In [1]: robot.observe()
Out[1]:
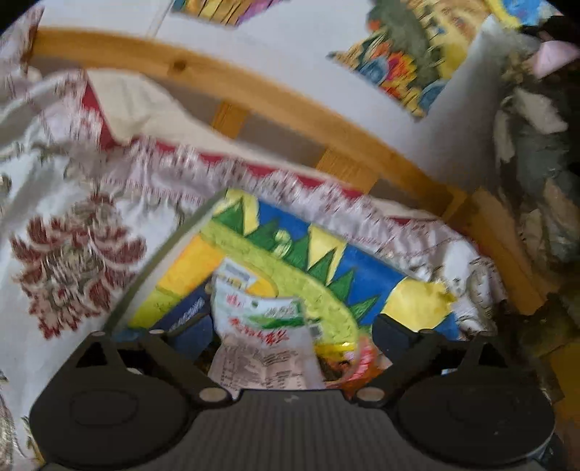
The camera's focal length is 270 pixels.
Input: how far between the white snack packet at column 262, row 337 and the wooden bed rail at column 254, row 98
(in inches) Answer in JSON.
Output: {"result_in": 13.0}
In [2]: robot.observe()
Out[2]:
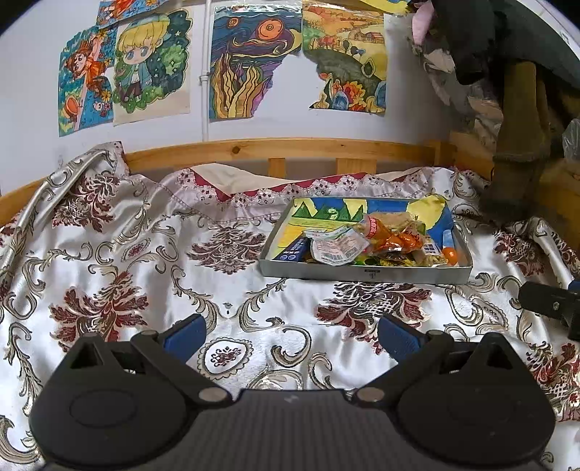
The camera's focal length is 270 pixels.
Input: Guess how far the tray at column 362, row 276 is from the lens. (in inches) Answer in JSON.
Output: {"result_in": 15.9}
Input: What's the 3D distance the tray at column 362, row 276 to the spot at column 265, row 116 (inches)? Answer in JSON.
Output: {"result_in": 21.0}
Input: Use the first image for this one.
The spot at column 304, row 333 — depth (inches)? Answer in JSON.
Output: {"result_in": 8.7}
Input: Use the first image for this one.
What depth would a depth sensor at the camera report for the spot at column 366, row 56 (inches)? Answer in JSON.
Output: {"result_in": 14.7}
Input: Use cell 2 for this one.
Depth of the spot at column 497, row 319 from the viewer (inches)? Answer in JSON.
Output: {"result_in": 12.0}
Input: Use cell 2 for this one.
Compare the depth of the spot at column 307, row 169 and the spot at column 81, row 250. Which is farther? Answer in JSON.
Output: {"result": "spot at column 307, row 169"}
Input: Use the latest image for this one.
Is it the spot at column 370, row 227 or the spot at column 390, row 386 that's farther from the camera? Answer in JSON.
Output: {"result": "spot at column 370, row 227"}
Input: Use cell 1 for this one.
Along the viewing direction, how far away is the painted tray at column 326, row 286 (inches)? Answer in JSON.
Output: {"result_in": 12.6}
